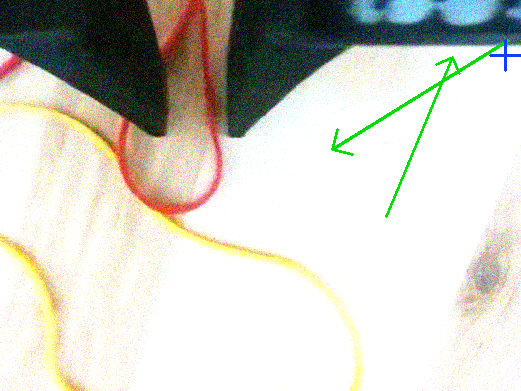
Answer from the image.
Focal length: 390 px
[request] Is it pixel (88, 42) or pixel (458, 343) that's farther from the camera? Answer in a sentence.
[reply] I'd go with pixel (458, 343).
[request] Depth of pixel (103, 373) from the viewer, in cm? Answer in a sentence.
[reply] The depth is 9.7 cm.
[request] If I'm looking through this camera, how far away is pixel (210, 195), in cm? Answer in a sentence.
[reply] I'd say 9.6 cm.
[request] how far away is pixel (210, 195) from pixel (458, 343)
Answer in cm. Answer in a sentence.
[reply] That's roughly 7.8 cm.
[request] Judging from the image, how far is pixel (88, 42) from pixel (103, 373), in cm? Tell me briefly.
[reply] About 8.1 cm apart.
